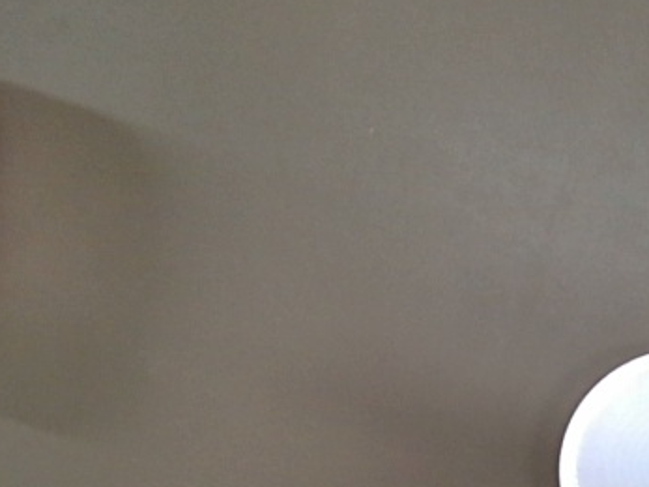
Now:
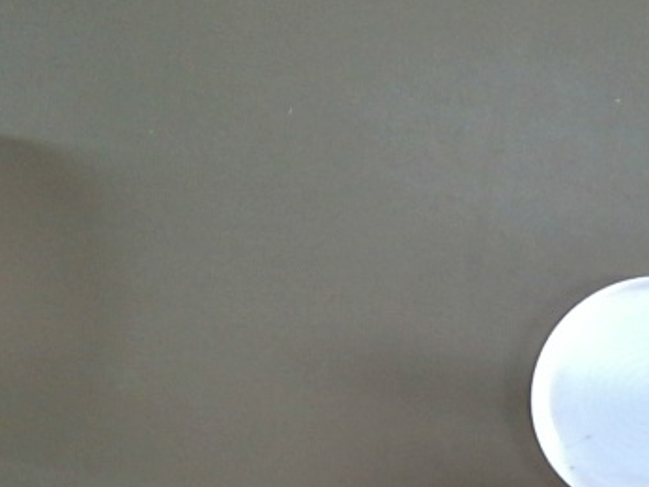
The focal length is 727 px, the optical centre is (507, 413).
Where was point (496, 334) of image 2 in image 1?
[535, 380]
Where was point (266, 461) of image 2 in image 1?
[282, 469]
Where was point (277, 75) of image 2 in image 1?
[364, 93]
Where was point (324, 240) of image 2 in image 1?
[381, 260]
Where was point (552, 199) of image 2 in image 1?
[613, 257]
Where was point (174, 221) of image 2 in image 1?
[235, 217]
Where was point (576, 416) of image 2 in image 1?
[602, 475]
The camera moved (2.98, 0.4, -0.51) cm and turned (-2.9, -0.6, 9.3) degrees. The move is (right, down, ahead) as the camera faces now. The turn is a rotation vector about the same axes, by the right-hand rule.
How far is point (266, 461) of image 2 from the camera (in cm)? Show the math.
Same point in image 1: (282, 469)
Lens distortion: small
With the camera's turn undone = (282, 469) rotated by (2.9, 0.6, -9.3) degrees = (300, 467)
Shift in x = 300 - 266 = 34 px
Pixels from centre = 300 - 507 = -207 px
Depth = (focal length * move right - pixels from centre * move ahead) / shift = (727 * 2.98 - (-207) * (-0.51)) / 34 = (2166.46 - 105.57) / 34 = 2060.89 / 34 = 60.6 cm
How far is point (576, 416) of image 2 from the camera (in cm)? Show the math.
Same point in image 1: (602, 475)
Lens distortion: small
With the camera's turn undone = (602, 475) rotated by (2.9, 0.6, -9.3) degrees = (615, 422)
Shift in x = 615 - 576 = 39 px
Pixels from centre = 615 - 507 = 108 px
Depth = (focal length * move right - pixels from centre * move ahead) / shift = (727 * 2.98 - 108 * (-0.51)) / 39 = (2166.46 - (-55.08)) / 39 = 2221.54 / 39 = 57.0 cm
